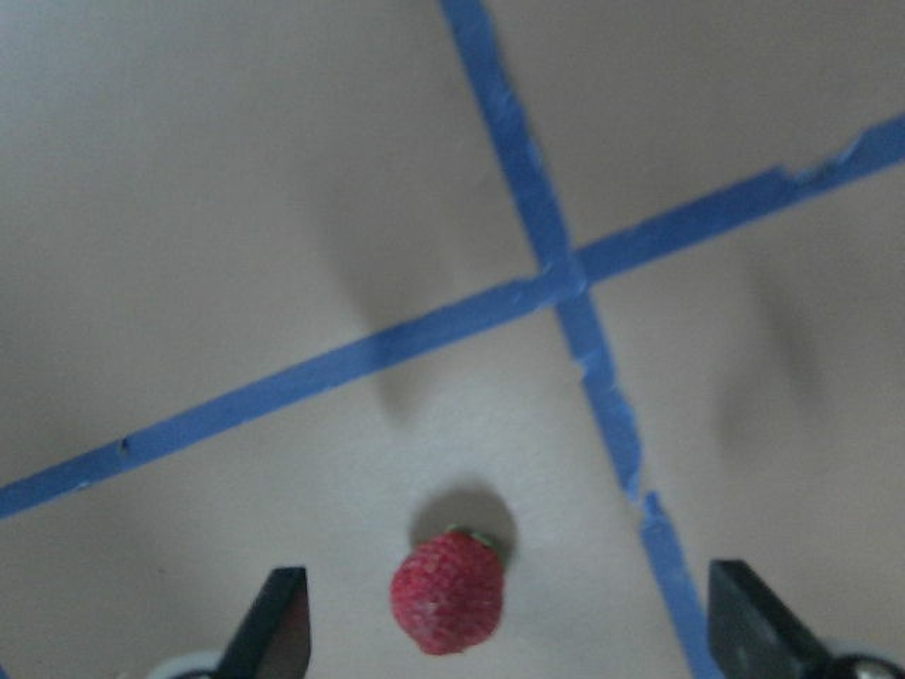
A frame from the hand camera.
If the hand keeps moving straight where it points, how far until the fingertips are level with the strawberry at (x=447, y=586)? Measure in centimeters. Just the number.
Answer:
0.9
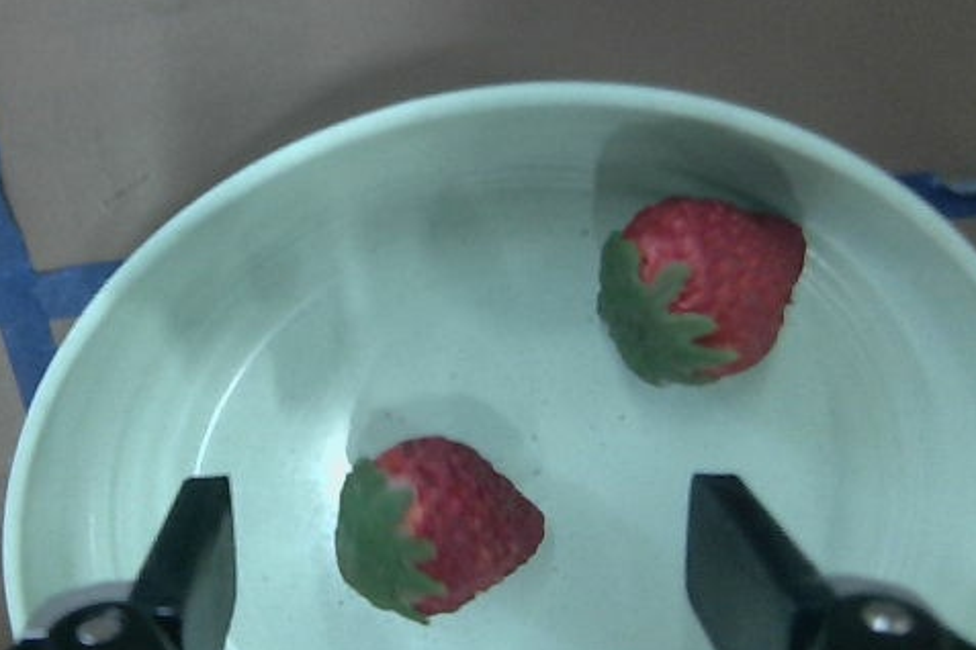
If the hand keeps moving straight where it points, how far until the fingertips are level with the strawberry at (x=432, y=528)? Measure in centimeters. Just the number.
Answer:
0.8
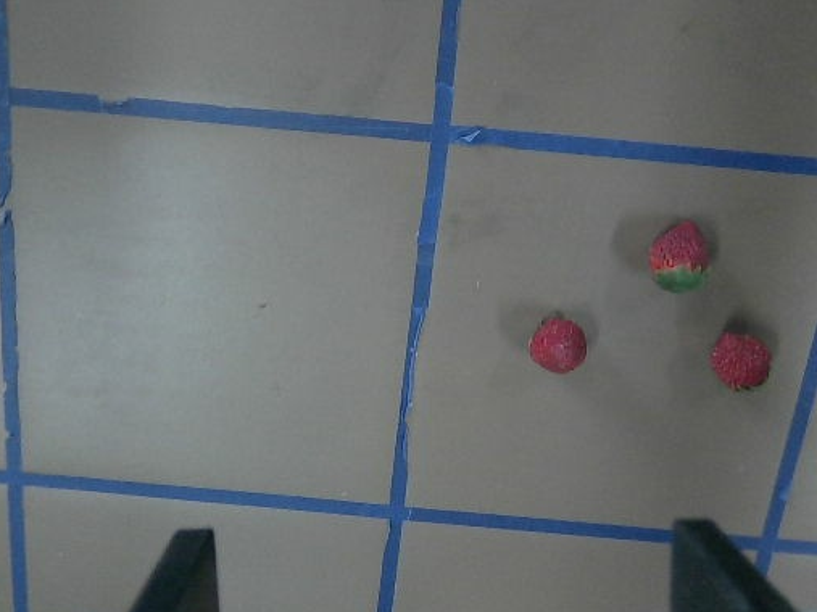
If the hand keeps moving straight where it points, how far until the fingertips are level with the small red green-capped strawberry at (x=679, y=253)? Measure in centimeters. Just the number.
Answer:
24.7
